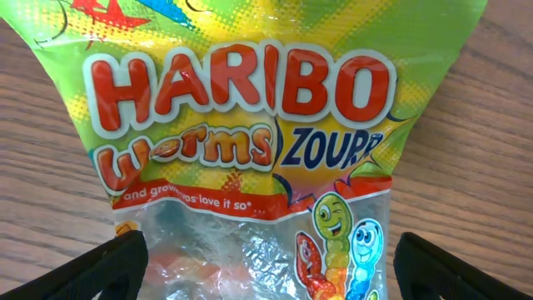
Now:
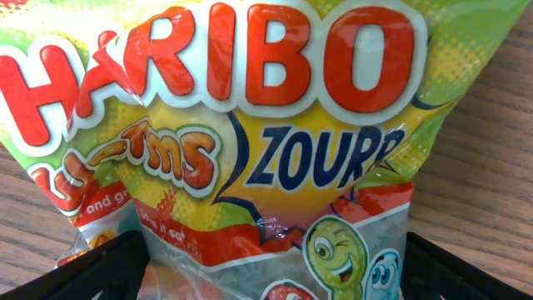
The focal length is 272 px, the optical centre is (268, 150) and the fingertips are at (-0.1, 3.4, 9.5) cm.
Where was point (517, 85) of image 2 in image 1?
[451, 107]
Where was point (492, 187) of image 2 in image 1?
[438, 183]
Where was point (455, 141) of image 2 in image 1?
[411, 149]
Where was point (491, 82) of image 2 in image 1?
[433, 104]
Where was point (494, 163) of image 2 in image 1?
[439, 165]
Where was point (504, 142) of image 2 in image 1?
[444, 149]
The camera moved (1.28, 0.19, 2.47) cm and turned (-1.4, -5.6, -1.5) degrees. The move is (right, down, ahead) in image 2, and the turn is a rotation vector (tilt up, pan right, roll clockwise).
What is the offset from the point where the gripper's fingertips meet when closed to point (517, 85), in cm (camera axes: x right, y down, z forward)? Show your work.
In image 1: (451, 107)
Lens distortion: small
With the camera's turn undone = (451, 107) rotated by (1.4, 5.6, 1.5) degrees = (495, 102)
Disparity in x = 495 − 517 = -22 px
Pixels from centre = 495 − 268 = 227 px
Depth = (focal length × move right − pixels from centre × move ahead) ÷ disparity = (272 × 1.28 − 227 × 2.47) ÷ (-22) = (348.16 − 560.69) ÷ (-22) = -212.53 ÷ (-22) = 9.7 cm
Right of the camera = (x − centre x) × depth ÷ focal length = (517 − 268) × 9.7 ÷ 272 = 8.9 cm
Down from the camera = (y − centre y) × depth ÷ focal length = (85 − 150) × 9.7 ÷ 272 = -2.3 cm
Offset = (right, down, depth) − fingertips = (8.9, -2.3, 9.7) − (-0.1, 3.4, 9.5) = (9.0, -5.7, 0.2) cm
Is that point where the fingertips would close? no
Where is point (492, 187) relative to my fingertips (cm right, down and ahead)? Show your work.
In image 1: (438, 183)
Lens distortion: small
With the camera's turn undone = (438, 183) rotated by (1.4, 5.6, 1.5) degrees = (476, 183)
Disparity in x = 476 − 492 = -16 px
Pixels from centre = 476 − 268 = 208 px
Depth = (focal length × move right − pixels from centre × move ahead) ÷ disparity = (272 × 1.28 − 208 × 2.47) ÷ (-16) = (348.16 − 513.76) ÷ (-16) = -165.6 ÷ (-16) = 10.3 cm
Right of the camera = (x − centre x) × depth ÷ focal length = (492 − 268) × 10.3 ÷ 272 = 8.5 cm
Down from the camera = (y − centre y) × depth ÷ focal length = (187 − 150) × 10.3 ÷ 272 = 1.4 cm
Offset = (right, down, depth) − fingertips = (8.5, 1.4, 10.3) − (-0.1, 3.4, 9.5) = (8.6, -2.0, 0.8) cm
Is that point where the fingertips would close? no
